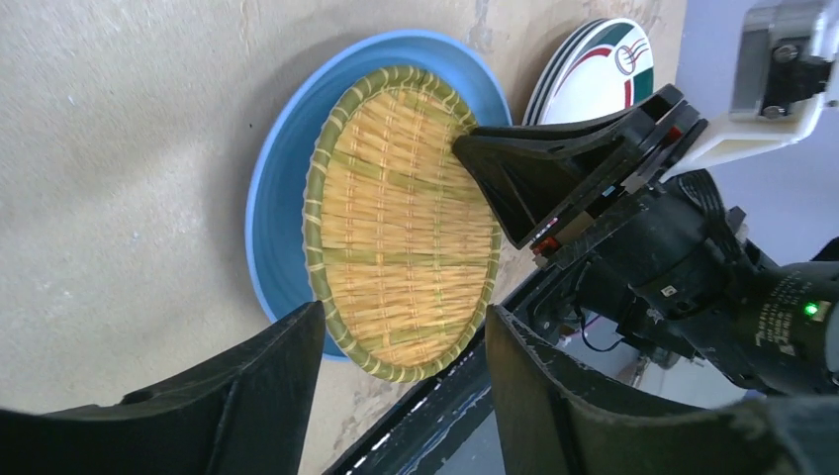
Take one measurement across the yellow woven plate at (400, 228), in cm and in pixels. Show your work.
Actual span ≈ 16.5 cm
Opposite edges: (366, 77), (431, 375)
Span in pixels = √((431 - 366)² + (375 - 77)²) = 305 px
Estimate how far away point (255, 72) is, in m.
0.195
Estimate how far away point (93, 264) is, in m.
0.178
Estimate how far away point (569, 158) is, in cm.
21.1
